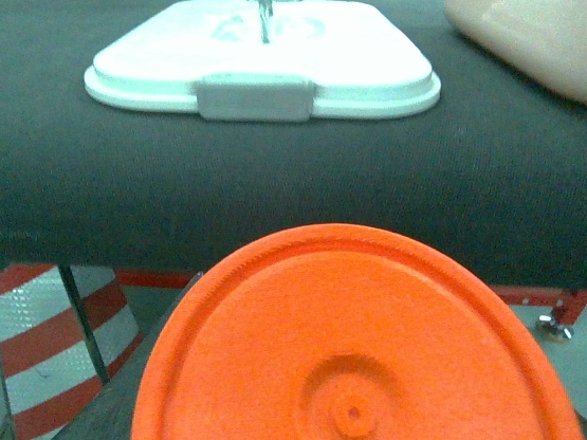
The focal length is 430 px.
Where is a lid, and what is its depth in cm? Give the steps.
Position in the image: (327, 331)
Opposite edges: (162, 332), (528, 332)
Span in the image = 528 - 162 = 366 px
Actual span ~ 5.4 cm
Distance from the camera = focal length * actual span / span in the image = 430 * 5.4 / 366 = 6.3 cm
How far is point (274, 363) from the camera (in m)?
0.063
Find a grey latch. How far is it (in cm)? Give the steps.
Position in the image: (228, 96)
Opposite edges: (197, 95), (313, 98)
Span in the image = sqrt((313 - 197)**2 + (98 - 95)**2) = 116 px
Actual span ~ 6.6 cm
Distance from the camera = focal length * actual span / span in the image = 430 * 6.6 / 116 = 24.5 cm
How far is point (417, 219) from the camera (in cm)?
20.8
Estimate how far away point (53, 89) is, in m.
0.289
